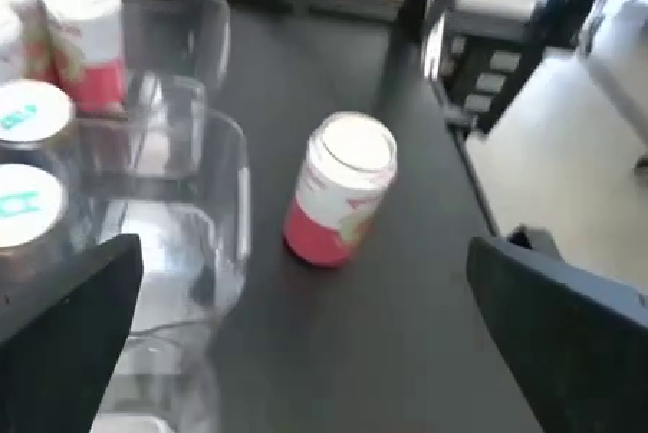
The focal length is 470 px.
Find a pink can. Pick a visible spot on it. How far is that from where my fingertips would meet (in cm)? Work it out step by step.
Where the fingertips would meet: at (313, 260), depth ≈ 11.0 cm
Pink can: at (341, 189), depth ≈ 32.1 cm
Ahead = object depth − fingertip depth = 32.1 − 11.0 = 21.1 cm
Right of the fingertips ≈ 3.9 cm
Down from the fingertips ≈ -1.2 cm
Distance = √(ahead² + right² + down²) = √(21.1² + 3.9² + (-1.2)²) = 21.5 cm
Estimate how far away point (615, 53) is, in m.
2.620
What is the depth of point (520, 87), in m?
0.782
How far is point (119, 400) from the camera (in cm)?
30.4
